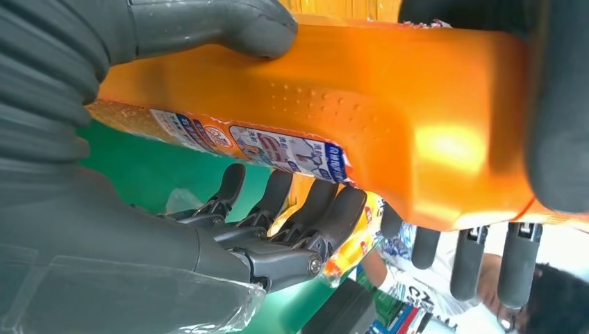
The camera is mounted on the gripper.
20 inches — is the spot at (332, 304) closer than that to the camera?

no

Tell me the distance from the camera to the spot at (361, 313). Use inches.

31.2 inches

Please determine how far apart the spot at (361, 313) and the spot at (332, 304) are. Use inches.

3.2 inches

